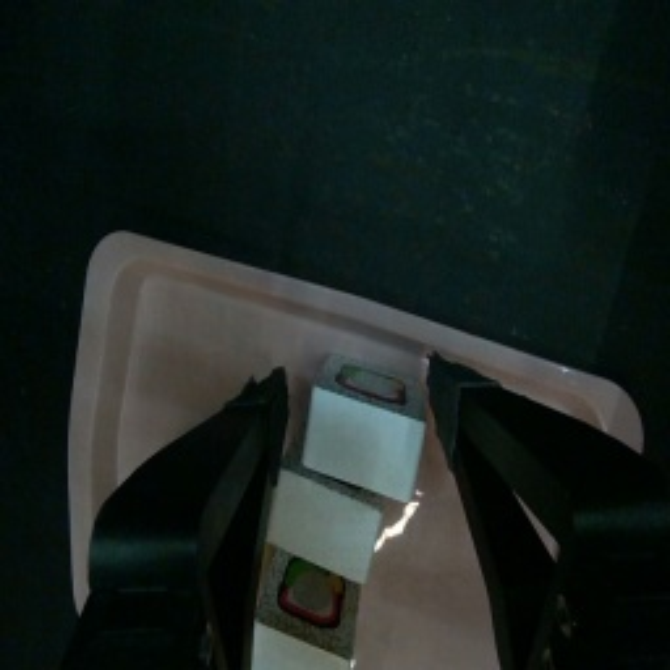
(1) If I drew a straight line from the salmon-pink plate at <158, 344> to the green-wrapped roll at <312, 595>, how long would it be (millimeters)?
Solution: 113
(2) How far away from the viewer does the green-wrapped roll at <312, 595> sit (millimeters)?
Solution: 166
(3) Distance of point <642, 129> from the lens (millimeters)?
Solution: 156
(4) The salmon-pink plate at <158, 344> and point <545, 189>: which of them is farther from the lens?
Solution: salmon-pink plate at <158, 344>
